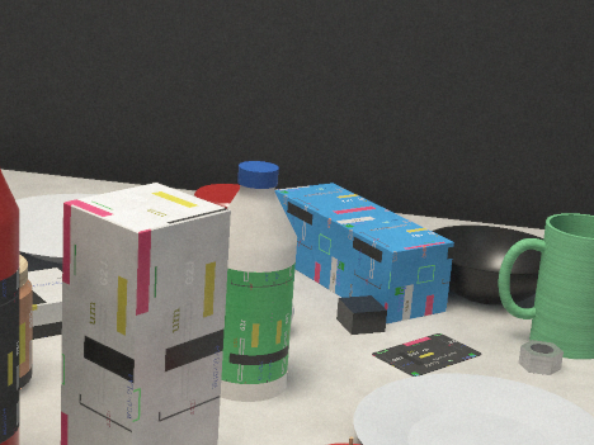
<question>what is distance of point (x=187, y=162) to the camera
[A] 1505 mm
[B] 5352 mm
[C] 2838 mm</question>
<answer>A</answer>
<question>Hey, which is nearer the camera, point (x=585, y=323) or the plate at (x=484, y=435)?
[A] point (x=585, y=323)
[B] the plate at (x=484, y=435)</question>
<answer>B</answer>
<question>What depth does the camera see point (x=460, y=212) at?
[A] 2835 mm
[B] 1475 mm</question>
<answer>B</answer>
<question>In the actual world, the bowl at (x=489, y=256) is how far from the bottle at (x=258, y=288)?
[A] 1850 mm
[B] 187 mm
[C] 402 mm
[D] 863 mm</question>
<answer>C</answer>
